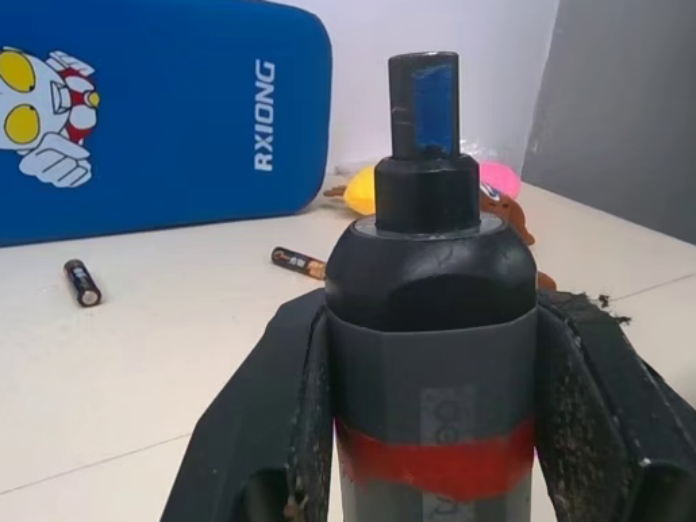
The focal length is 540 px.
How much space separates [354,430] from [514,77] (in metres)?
0.86

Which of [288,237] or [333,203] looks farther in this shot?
[333,203]

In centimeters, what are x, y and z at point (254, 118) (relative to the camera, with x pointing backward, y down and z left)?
(-48.4, -12.9, 8.4)

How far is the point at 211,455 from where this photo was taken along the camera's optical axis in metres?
0.06

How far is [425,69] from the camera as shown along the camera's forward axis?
0.07 m

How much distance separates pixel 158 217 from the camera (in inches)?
18.55

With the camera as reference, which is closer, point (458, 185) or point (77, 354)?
point (458, 185)

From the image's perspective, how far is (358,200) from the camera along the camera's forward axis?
547 mm

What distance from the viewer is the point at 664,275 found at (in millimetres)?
499

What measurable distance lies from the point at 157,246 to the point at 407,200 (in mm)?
401

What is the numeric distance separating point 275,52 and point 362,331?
1.459 ft

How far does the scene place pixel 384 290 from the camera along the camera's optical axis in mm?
74

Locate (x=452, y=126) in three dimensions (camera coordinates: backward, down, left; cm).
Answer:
(-7.8, -2.0, -1.5)

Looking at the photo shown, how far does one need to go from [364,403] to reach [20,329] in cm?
30.7

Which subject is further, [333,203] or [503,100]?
[503,100]

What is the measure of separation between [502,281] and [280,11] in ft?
1.50

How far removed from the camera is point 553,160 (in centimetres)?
89.2

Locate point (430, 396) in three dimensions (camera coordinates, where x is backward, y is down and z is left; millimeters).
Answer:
(-75, 19, -12)

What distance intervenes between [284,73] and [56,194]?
214 millimetres

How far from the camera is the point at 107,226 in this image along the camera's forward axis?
1.477 ft

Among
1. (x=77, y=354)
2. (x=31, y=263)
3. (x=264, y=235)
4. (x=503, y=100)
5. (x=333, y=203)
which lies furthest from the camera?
(x=503, y=100)

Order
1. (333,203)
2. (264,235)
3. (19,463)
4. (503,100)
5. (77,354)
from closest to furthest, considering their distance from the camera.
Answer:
(19,463) → (77,354) → (264,235) → (333,203) → (503,100)

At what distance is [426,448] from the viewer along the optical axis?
3.04 inches
